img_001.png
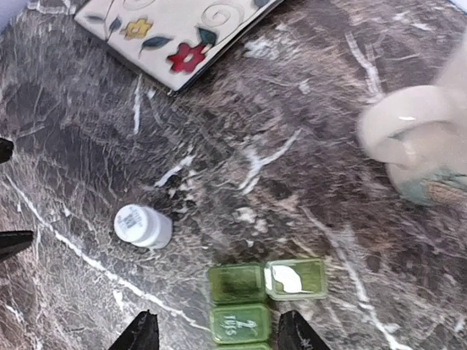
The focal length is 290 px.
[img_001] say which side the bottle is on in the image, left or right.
left

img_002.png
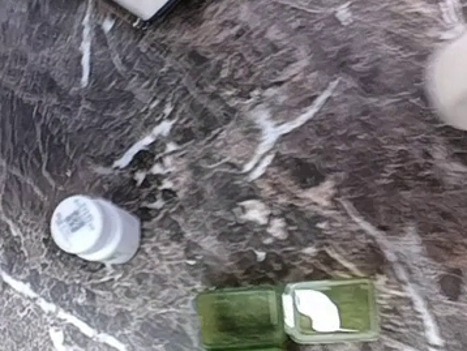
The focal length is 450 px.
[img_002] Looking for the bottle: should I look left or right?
left

